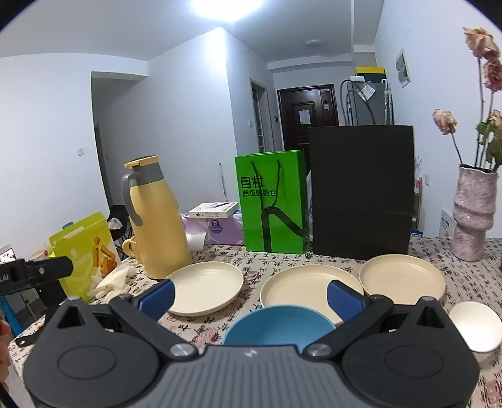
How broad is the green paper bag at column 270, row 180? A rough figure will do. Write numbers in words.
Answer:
One hundred ninety-one millimetres.
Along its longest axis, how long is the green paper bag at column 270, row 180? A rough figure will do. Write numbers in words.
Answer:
Two hundred eighty-three millimetres.
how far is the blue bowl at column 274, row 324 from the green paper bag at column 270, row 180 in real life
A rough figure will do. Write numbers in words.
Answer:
Three hundred eighty-seven millimetres.
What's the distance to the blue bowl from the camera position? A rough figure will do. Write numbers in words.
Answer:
Three hundred forty-four millimetres.
